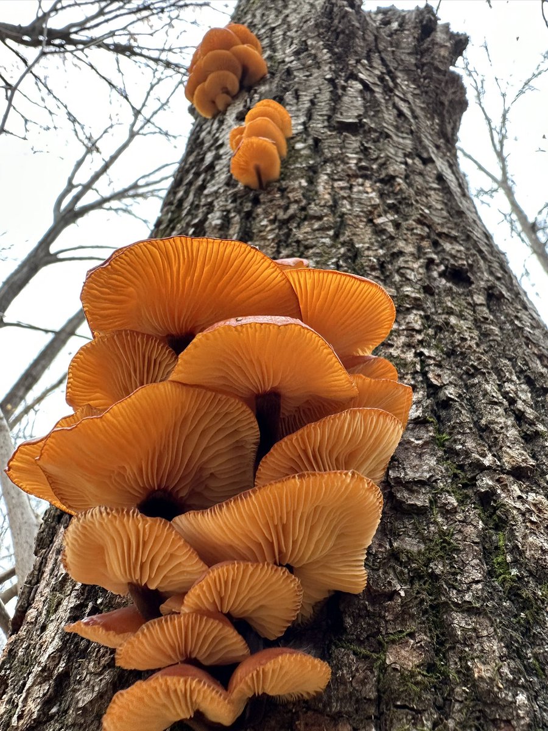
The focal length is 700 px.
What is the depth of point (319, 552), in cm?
16.8
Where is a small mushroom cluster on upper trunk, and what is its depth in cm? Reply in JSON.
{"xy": [223, 68], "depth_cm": 43.3}
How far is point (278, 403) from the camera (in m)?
0.19
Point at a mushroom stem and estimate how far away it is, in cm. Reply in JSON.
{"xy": [267, 421], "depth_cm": 18.8}
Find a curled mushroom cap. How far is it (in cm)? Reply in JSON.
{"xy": [184, 287], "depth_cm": 18.5}
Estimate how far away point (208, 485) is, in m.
0.19
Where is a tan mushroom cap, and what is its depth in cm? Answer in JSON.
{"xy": [154, 451], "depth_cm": 17.5}
